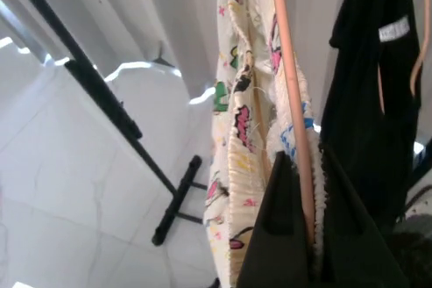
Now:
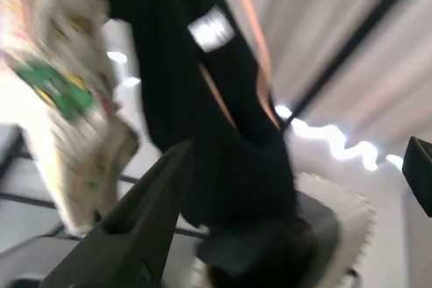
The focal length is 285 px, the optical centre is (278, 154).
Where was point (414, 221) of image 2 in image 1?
out of view
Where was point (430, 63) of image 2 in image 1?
out of view
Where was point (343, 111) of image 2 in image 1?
out of view
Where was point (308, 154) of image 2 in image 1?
out of view
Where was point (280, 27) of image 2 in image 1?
hidden
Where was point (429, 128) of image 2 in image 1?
out of view
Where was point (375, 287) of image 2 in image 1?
out of view
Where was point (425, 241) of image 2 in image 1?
out of view
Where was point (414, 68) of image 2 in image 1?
out of view
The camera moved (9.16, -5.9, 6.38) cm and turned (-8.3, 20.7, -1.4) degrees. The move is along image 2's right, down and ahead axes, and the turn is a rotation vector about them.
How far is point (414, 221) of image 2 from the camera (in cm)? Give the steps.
Same point in image 1: out of view, so can't triangulate
Depth by eye ~ 141.9 cm
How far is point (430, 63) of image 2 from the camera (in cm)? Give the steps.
Same point in image 1: out of view, so can't triangulate
Depth by eye ~ 96.2 cm
